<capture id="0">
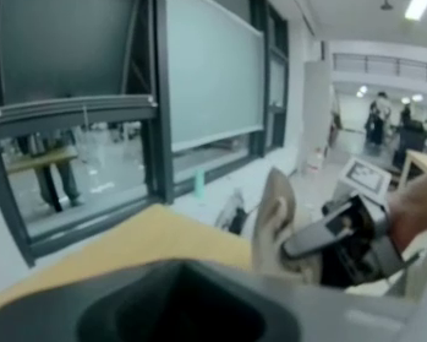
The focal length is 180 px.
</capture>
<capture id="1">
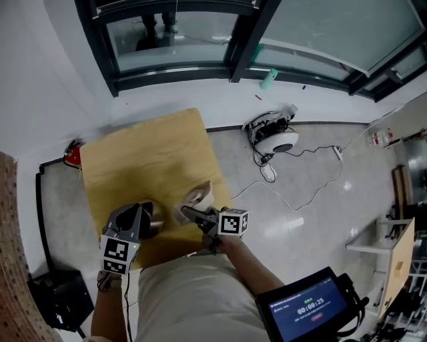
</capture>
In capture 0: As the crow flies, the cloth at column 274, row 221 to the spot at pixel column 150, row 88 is 39.6in.
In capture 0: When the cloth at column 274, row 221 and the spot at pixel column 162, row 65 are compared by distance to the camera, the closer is the cloth at column 274, row 221.
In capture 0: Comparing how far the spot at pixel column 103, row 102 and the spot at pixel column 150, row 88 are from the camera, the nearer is the spot at pixel column 103, row 102.
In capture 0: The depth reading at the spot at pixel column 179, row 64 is 45.5in.
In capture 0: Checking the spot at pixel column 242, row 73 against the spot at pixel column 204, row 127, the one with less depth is the spot at pixel column 204, row 127.
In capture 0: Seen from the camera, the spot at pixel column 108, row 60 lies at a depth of 35.0in.
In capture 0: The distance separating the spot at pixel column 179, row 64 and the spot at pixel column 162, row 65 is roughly 10.1in.
